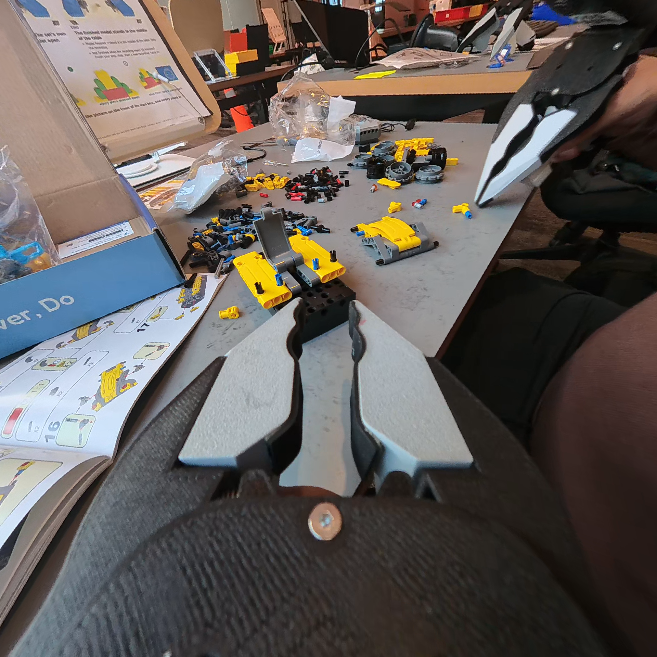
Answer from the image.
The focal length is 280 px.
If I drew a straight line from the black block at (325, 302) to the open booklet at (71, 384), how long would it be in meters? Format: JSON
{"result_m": 0.184}
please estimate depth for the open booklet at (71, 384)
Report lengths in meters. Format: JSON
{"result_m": 0.189}
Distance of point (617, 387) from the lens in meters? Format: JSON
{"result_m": 0.167}
